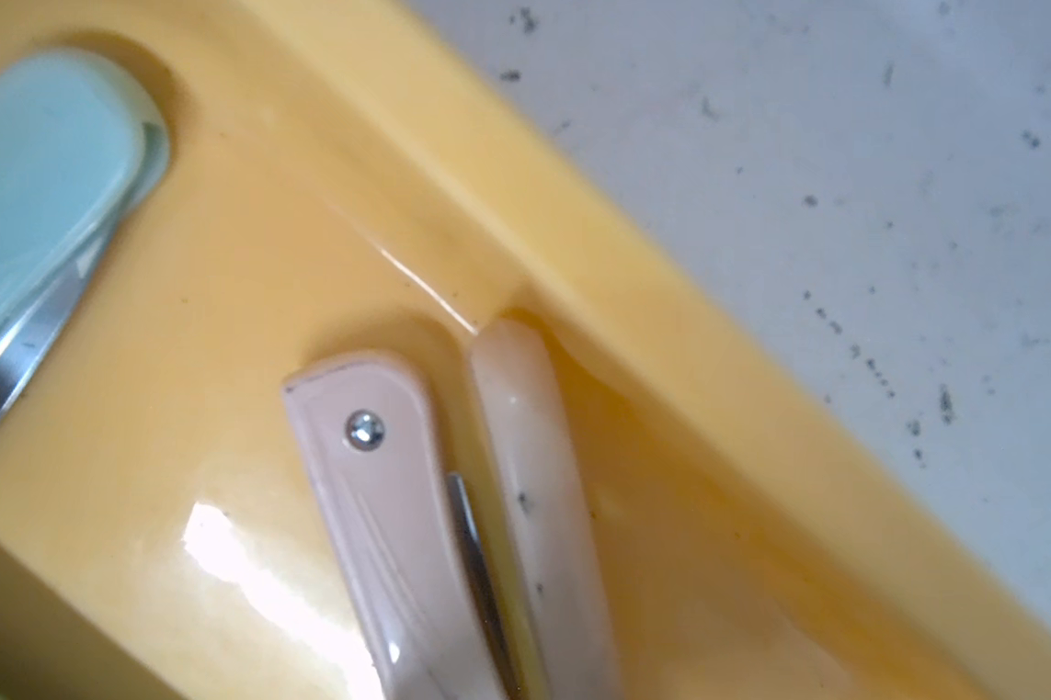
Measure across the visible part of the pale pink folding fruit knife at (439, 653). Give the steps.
True size ≈ 1.7 cm
Edge pixels: (378, 674), (487, 637)
Size in the image = √((487 − 378)² + (674 − 637)²) = 115 px
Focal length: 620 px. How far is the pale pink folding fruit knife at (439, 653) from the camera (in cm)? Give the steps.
Depth = focal length × true size / size in the image = 620 × 1.7 / 115 = 9.2 cm
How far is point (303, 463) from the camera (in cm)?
10.1
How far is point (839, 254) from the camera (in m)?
0.097
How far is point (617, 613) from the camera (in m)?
0.106
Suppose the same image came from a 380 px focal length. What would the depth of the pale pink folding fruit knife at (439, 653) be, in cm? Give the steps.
Depth = focal length × true size / size in the image = 380 × 1.7 / 115 = 5.6 cm
